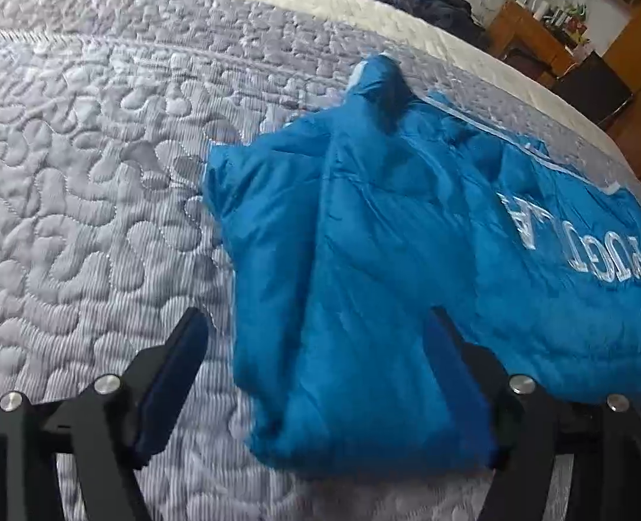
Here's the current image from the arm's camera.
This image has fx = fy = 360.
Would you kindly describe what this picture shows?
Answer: A blue padded garment with white lettering lies folded on a grey quilted bedspread, with the black jaws of a gripper reaching in from the bottom of the view.
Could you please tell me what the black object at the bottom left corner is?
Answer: It is one of the gripper's jaws.
At what distance from the camera does the blue puffer jacket at pixel <407, 260> appear (millimetres)? Roughly is fine.
Answer: It's 162 mm away.
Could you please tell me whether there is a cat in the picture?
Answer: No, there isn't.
